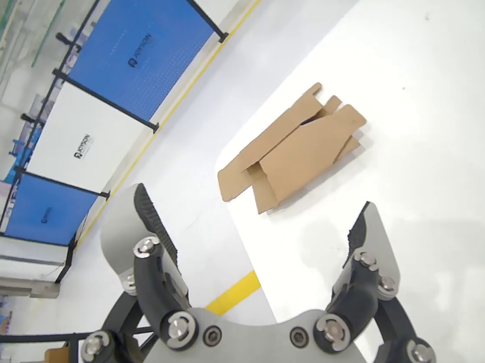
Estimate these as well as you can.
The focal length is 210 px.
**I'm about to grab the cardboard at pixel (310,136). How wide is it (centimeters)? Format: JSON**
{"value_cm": 16.9}

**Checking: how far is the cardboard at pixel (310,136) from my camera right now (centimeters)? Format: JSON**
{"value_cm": 26.3}

